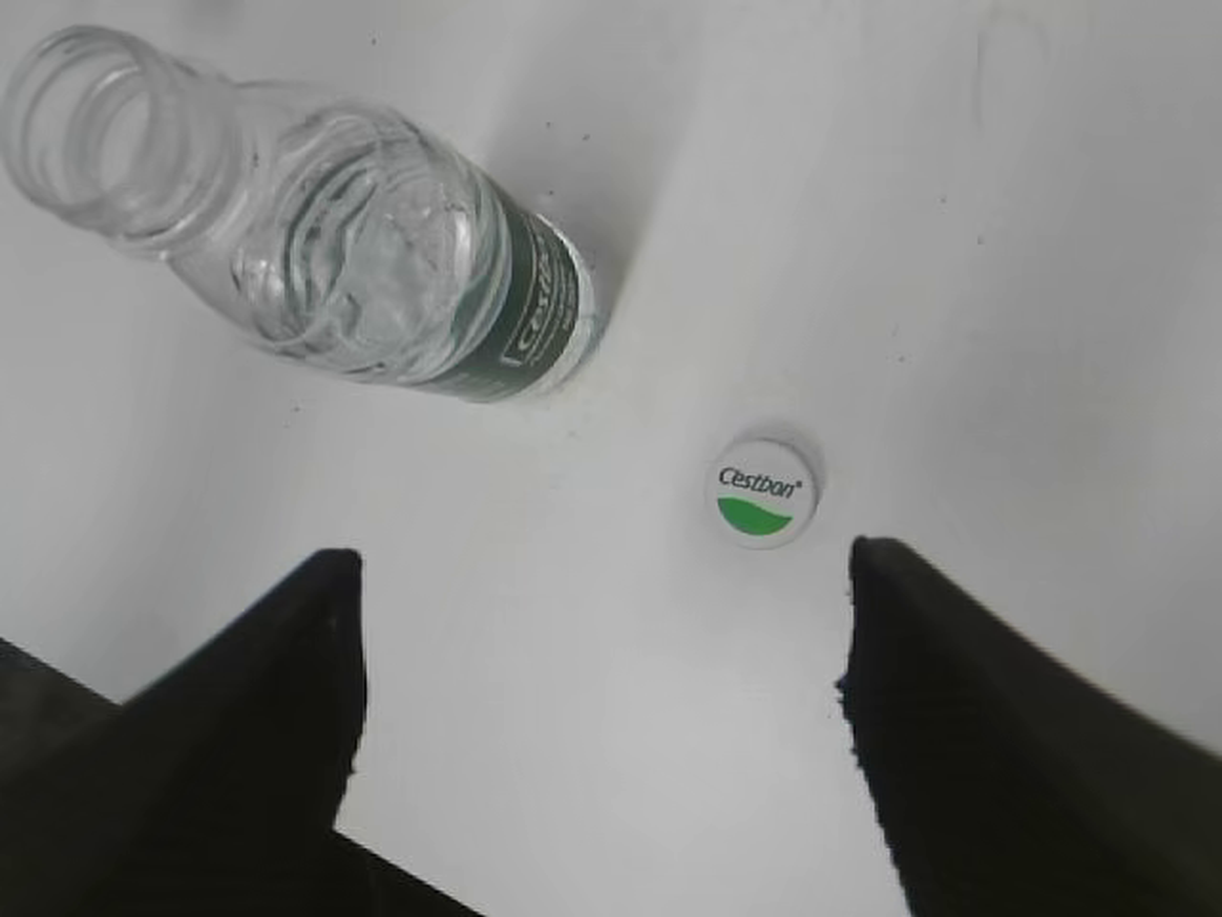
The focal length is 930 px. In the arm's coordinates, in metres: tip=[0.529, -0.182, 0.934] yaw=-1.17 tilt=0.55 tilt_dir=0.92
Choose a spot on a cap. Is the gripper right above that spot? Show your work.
Cap: at (764, 495)
Spot straight below the gripper: (752, 533)
Gap right in the image ≈ 0.003 m
Gap up in the image ≈ 0.011 m
Image right, in the arm's axes = (cos(yaw), sin(yaw)) = (cos(-1.17), sin(-1.17)) = (0.390, -0.921)
Image up, in the arm's axes = (-sin(yaw), cos(yaw)) = (0.921, 0.390)
Move = gap right × image right + gap up × image up = 0.003 × (0.390, -0.921) + 0.011 × (0.921, 0.390) = (0.011, 0.002) m
Target = tip + move = (0.529, -0.182) + (0.011, 0.002) = (0.540, -0.180) m
Distance to move = √(0.011² + 0.002²) = 0.011 m
Lined up (within 0.02 m)? 0.011 < 0.02, so yes
